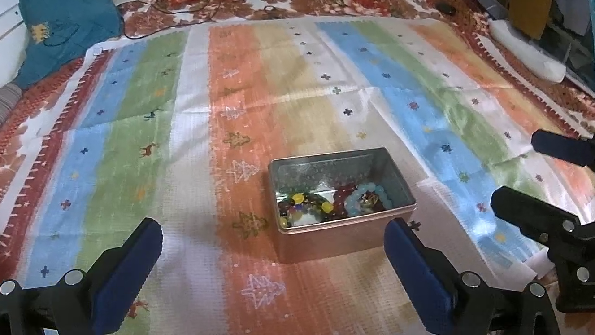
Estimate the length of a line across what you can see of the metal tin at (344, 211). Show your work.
True size ≈ 11.1 cm
Edge pixels: (338, 152), (349, 252)
Size in pixels = sqrt((349 - 338)^2 + (252 - 152)^2) = 101 px
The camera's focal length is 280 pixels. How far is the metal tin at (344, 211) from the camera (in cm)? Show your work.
Distance = focal length * true size / size in pixels = 280 * 11.1 / 101 = 30.8 cm
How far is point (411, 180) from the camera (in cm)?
33.3
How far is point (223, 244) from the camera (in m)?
0.29
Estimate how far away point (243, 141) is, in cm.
41.4
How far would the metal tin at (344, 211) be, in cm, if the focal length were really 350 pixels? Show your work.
Distance = focal length * true size / size in pixels = 350 * 11.1 / 101 = 38.5 cm
